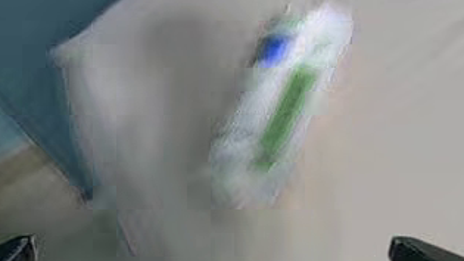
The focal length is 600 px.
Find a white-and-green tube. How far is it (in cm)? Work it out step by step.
Location: (282, 103)
Edge pixels: (241, 87), (309, 119)
Size in the image = sqrt((309 - 241)^2 + (119 - 87)^2) = 75 px
Actual size ≈ 4.6 cm
Distance from the camera = focal length * actual size / size in the image = 600 * 4.6 / 75 = 36.8 cm
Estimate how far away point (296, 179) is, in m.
0.346
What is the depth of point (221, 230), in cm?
34.1
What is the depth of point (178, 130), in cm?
37.3
